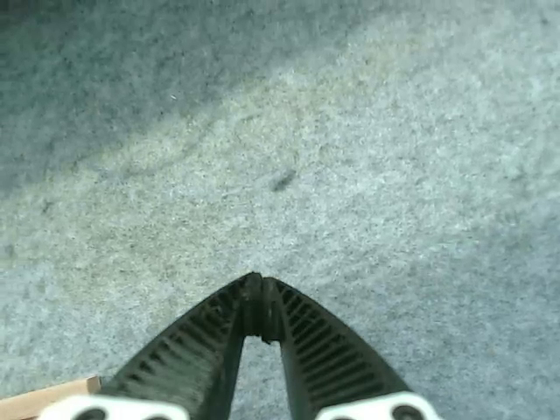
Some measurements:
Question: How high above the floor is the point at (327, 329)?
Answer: 0.070 m.

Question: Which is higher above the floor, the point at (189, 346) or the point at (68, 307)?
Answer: The point at (189, 346).

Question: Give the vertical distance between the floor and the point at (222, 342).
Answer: 0.080 m.

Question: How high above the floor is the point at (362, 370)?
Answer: 0.082 m.

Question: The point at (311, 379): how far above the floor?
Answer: 0.085 m.

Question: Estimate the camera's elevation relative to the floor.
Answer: 0.175 m.

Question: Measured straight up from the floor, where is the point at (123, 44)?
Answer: 0.000 m.

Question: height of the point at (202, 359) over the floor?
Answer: 0.087 m.

